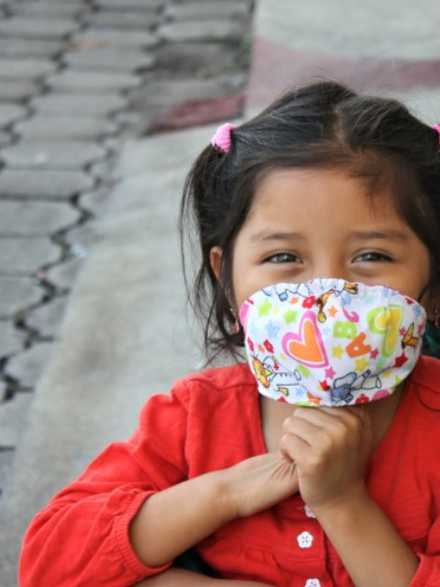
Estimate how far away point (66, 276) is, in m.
4.348
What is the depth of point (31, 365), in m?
3.838
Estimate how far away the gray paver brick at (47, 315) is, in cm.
409.0
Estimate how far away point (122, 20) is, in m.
6.734
